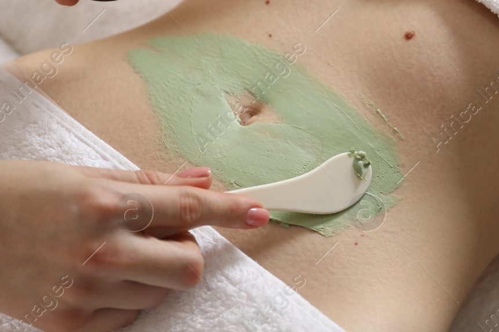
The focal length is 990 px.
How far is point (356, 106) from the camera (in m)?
0.53
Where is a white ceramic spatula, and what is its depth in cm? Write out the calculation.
Location: (315, 188)
Edge pixels: (228, 192), (370, 178)
Size in pixels = √((370 − 228)² + (192 − 178)²) = 143 px
Real size ≈ 7.2 cm
Distance from the camera = focal length × real size / size in pixels = 990 × 7.2 / 143 = 49.8 cm
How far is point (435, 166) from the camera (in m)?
0.52
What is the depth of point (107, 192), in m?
0.43
